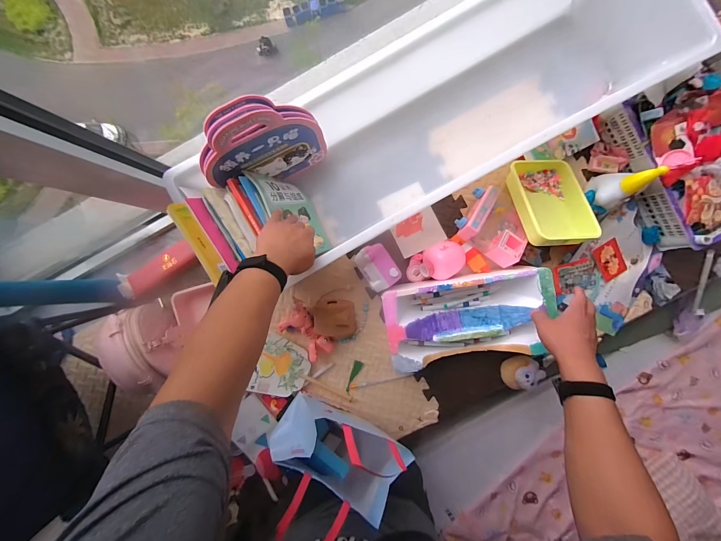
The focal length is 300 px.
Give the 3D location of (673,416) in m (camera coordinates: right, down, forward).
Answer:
(0.922, 0.431, 0.900)

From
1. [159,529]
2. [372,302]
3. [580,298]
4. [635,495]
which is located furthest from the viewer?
[372,302]

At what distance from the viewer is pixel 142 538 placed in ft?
0.673

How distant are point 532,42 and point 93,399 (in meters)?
1.370

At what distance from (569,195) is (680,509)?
3.183 feet

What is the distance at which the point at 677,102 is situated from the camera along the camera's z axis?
61.2cm

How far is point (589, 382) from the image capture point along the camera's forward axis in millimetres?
458

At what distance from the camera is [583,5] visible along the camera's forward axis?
65.4 centimetres

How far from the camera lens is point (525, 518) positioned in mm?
918

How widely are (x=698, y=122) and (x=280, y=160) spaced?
84.0 centimetres

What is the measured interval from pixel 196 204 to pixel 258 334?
1.034ft

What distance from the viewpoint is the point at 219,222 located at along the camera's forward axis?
1.825 ft

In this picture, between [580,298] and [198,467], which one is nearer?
[198,467]

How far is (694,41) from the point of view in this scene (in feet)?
1.793

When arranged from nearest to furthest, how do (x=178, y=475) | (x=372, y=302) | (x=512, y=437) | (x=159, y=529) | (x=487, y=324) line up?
(x=159, y=529) → (x=178, y=475) → (x=487, y=324) → (x=372, y=302) → (x=512, y=437)

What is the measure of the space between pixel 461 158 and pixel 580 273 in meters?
0.386

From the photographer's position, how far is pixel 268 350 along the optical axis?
70.6cm

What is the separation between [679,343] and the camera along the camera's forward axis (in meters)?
0.862

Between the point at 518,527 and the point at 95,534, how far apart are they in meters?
1.136

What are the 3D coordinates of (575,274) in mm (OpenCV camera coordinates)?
(497, 9, 707)

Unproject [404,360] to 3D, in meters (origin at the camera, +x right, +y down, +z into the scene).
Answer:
(0.089, 0.182, 0.619)

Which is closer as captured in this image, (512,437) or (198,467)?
(198,467)

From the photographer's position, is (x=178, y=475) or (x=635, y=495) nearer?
(x=178, y=475)
